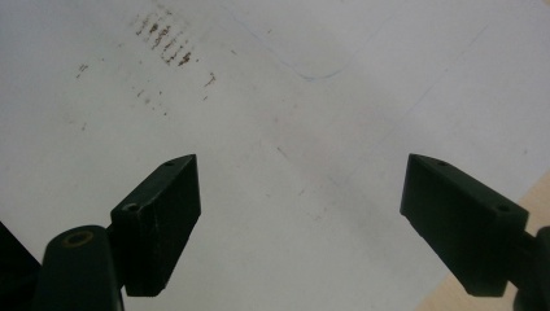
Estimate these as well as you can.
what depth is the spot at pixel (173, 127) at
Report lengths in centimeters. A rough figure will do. 27 cm
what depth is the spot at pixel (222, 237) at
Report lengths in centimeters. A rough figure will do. 26 cm
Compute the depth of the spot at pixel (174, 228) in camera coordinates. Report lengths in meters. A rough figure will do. 0.08 m
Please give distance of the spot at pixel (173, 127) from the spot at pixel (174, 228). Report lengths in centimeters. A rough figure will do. 20 cm
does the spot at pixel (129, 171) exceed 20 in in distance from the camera no
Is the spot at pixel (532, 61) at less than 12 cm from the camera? no
